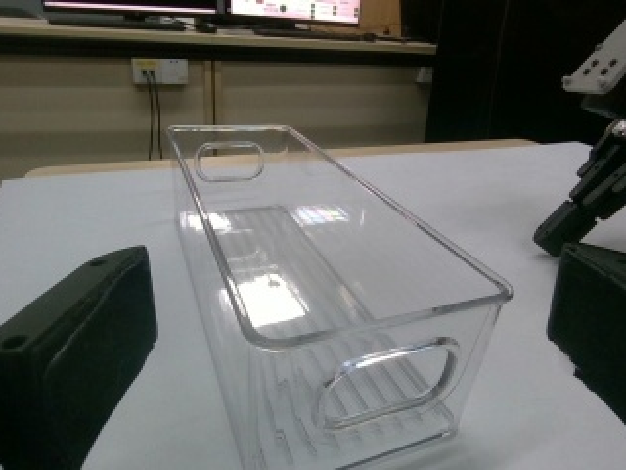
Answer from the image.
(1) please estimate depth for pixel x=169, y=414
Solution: About 18.9 centimeters.
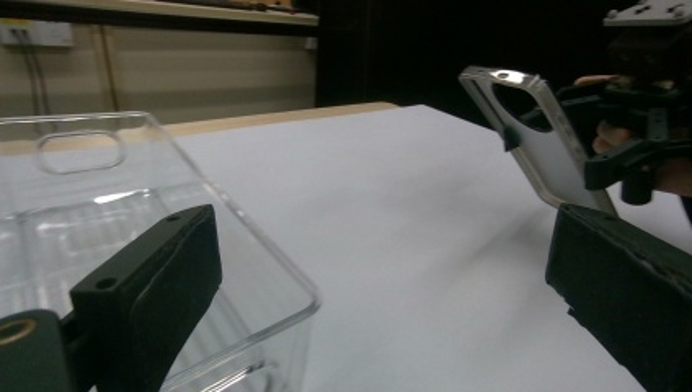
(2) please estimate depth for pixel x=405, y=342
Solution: About 21.4 centimeters.
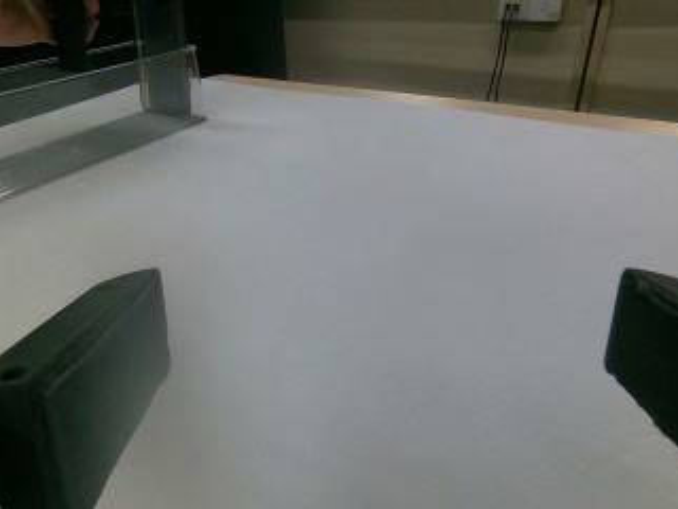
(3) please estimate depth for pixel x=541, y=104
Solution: About 143.2 centimeters.
